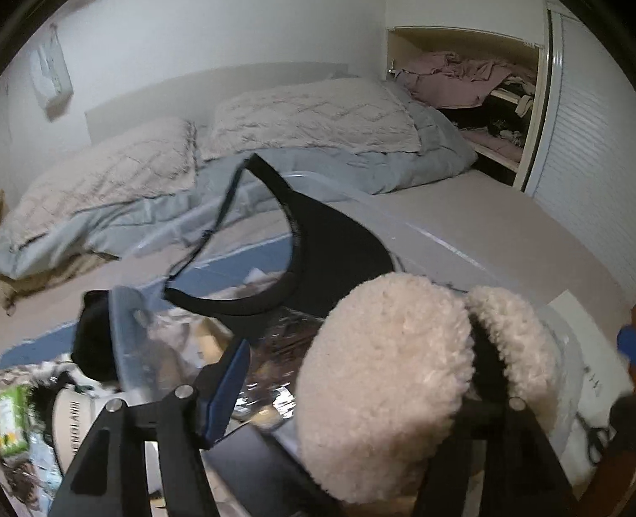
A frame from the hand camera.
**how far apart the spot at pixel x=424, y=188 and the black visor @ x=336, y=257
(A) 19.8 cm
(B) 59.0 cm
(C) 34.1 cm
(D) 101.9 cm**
B

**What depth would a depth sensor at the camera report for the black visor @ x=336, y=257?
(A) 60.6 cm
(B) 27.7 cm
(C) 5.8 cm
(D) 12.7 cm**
B

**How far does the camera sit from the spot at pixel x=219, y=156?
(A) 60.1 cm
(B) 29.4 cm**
A

